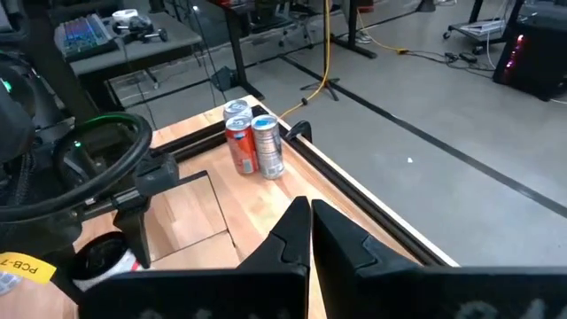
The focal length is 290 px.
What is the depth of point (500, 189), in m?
1.627
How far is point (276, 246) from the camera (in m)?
0.067
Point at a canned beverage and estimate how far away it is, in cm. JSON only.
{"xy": [264, 122], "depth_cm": 56.3}
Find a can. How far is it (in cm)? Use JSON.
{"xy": [236, 107], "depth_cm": 64.1}
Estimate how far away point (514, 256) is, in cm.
131.7
